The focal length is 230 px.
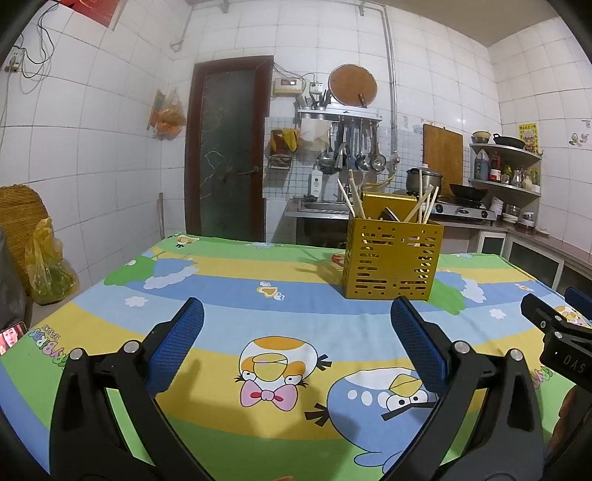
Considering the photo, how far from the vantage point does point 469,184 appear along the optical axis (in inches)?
61.69

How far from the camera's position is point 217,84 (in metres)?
1.421

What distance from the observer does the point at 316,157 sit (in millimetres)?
1531

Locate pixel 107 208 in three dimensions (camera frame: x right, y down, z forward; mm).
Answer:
(-1138, -166, 1028)

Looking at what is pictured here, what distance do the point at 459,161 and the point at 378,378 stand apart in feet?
6.556

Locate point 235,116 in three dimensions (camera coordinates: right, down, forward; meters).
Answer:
(-0.449, -0.881, 1.492)

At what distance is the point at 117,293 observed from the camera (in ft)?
0.938

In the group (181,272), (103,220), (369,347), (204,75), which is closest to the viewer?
(369,347)

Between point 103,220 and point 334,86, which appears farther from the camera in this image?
point 334,86

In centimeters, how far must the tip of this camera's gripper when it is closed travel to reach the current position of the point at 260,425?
12.3

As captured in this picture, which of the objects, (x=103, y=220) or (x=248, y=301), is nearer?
(x=248, y=301)

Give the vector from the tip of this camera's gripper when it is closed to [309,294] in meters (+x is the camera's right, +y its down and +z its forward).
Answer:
(0.021, 0.059, 0.229)

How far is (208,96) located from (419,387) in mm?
1952

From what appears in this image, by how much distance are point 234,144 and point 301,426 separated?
1696 mm

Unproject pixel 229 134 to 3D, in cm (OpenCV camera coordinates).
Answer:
(-49.0, -74.8, 152.8)

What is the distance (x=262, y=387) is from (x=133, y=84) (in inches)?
69.64

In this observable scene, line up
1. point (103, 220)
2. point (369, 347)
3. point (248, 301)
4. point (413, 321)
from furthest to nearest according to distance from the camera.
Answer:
point (103, 220) > point (248, 301) > point (369, 347) > point (413, 321)

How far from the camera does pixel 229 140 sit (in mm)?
1541

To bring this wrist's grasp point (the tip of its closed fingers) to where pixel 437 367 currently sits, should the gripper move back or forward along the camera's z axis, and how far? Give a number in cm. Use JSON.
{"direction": "back", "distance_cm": 7.2}

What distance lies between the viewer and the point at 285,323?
281 millimetres

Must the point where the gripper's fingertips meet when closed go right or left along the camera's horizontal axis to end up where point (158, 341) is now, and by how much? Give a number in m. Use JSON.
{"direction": "left", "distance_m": 0.051}

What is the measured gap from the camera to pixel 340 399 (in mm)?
166

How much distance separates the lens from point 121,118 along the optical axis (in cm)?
98.9

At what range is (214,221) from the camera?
1.707m

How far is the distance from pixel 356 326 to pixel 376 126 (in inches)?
60.45

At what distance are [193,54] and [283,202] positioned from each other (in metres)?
1.521

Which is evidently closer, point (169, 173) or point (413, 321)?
point (413, 321)
